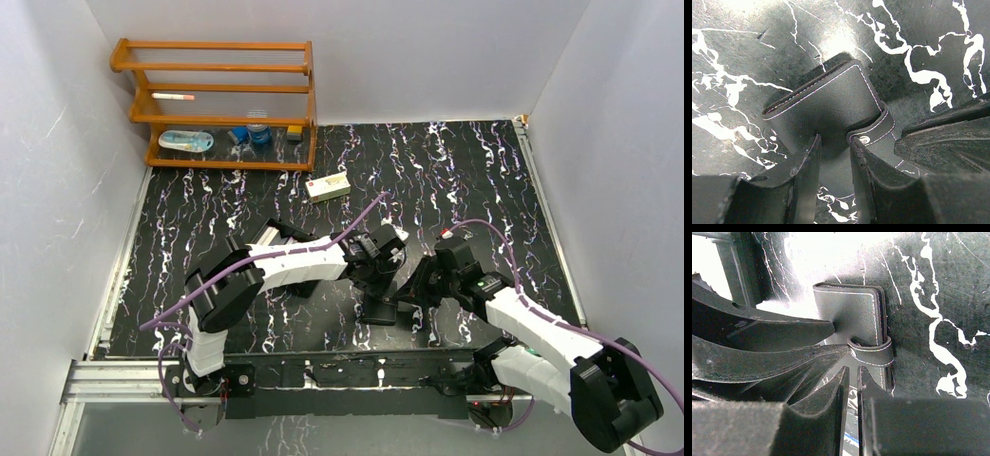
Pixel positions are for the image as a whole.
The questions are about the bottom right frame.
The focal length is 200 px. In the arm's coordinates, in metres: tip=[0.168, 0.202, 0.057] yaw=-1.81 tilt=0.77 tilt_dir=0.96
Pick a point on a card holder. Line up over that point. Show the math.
Card holder: at (851, 311)
Where the gripper would land: (875, 352)
Error right in the image: about -0.030 m
Error up in the image: about 0.027 m
Image right, in the arm's axes = (cos(yaw), sin(yaw)) = (cos(-1.81), sin(-1.81)) = (-0.237, -0.972)
Image up, in the arm's axes = (-sin(yaw), cos(yaw)) = (0.972, -0.237)
Move = error right * image right + error up * image up = -0.030 * (-0.237, -0.972) + 0.027 * (0.972, -0.237) = (0.033, 0.023) m
Target = tip + move = (0.168, 0.202) + (0.033, 0.023) = (0.201, 0.225) m
Length of the move = sqrt(0.033^2 + 0.023^2) = 0.040 m
Lined up to begin with (within 0.02 m)? 0.040 >= 0.02, so no
